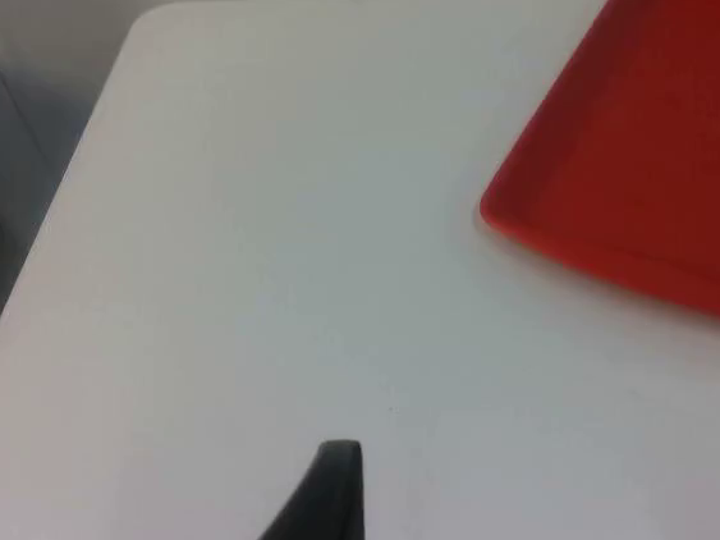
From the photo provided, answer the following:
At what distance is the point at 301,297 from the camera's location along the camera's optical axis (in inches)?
20.13

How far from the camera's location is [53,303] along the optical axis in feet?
1.729

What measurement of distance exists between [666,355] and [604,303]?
49 mm

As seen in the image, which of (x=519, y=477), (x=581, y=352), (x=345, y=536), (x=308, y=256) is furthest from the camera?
(x=308, y=256)

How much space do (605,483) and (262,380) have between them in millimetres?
202

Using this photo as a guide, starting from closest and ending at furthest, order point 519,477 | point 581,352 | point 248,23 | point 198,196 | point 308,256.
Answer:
point 519,477 < point 581,352 < point 308,256 < point 198,196 < point 248,23

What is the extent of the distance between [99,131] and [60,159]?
0.292m

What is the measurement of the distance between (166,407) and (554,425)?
22.4 cm

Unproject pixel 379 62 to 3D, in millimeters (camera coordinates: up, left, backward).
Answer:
(178, -17, -675)

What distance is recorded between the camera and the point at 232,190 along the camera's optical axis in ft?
1.916

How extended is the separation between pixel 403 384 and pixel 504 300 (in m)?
0.088

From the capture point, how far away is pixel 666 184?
0.542 m

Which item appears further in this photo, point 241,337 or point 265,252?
point 265,252

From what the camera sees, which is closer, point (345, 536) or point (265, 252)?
point (345, 536)

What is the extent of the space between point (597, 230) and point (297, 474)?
25.3 centimetres

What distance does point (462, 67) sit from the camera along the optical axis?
65.9cm

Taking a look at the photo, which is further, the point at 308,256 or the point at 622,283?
the point at 308,256

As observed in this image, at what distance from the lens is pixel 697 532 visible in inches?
15.27

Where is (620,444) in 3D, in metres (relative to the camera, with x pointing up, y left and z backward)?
(-0.095, -0.141, -0.422)

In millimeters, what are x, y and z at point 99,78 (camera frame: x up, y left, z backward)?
(196, 267, -821)

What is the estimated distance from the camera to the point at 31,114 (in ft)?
2.817

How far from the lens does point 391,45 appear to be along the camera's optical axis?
68.9 centimetres

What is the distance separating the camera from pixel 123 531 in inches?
16.46
